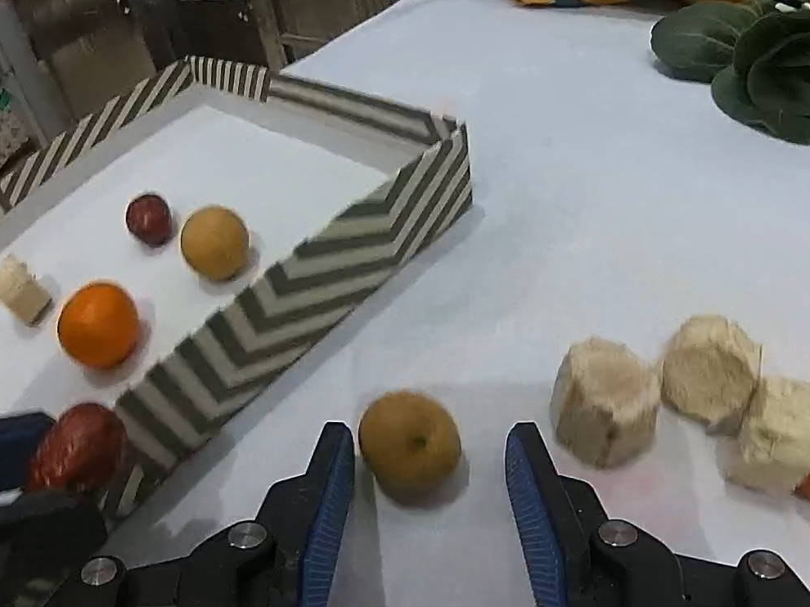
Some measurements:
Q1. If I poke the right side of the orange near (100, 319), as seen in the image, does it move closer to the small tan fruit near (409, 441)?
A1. No.

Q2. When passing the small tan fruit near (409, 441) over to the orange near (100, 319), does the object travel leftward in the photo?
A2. Yes.

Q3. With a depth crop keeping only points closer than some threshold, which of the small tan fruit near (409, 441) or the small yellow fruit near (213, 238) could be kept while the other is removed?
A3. The small tan fruit.

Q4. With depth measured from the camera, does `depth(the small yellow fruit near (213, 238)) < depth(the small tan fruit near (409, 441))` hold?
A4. No.

